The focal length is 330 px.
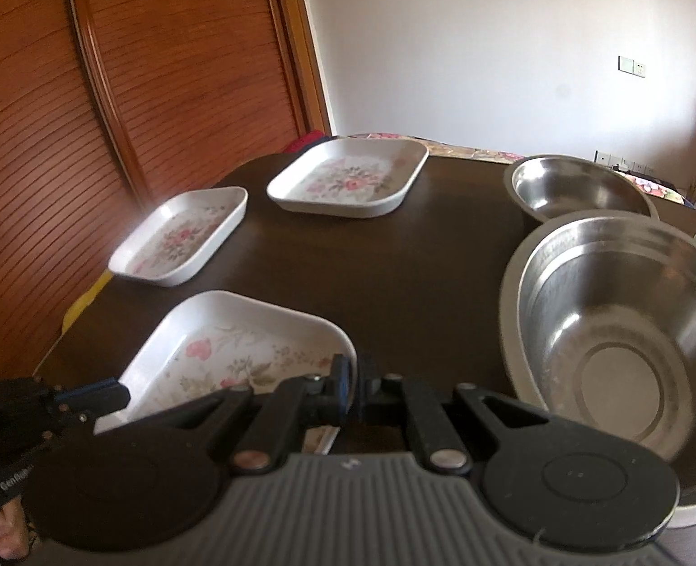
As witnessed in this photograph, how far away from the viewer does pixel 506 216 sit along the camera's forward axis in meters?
0.249

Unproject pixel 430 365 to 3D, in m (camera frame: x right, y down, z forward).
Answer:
(0.044, 0.043, 0.169)

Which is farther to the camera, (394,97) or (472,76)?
(394,97)

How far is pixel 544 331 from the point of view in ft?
0.474

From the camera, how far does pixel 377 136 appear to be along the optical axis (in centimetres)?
124.8

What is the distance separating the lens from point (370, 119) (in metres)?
2.028

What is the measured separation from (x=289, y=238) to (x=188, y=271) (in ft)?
0.298

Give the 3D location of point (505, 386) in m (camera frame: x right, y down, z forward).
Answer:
(0.080, 0.053, 0.150)

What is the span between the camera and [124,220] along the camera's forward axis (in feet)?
2.288

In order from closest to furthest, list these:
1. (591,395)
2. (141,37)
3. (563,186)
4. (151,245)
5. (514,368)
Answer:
1. (514,368)
2. (591,395)
3. (563,186)
4. (151,245)
5. (141,37)

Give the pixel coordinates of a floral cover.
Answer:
(485, 154)

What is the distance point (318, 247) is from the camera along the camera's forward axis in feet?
0.854

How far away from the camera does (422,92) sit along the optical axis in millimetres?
1727

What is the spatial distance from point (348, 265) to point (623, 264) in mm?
186

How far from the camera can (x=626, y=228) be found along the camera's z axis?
13.8cm

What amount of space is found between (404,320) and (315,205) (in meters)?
0.142

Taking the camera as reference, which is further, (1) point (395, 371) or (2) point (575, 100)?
(2) point (575, 100)

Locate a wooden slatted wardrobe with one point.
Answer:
(124, 100)

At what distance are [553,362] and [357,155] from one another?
30.9 centimetres
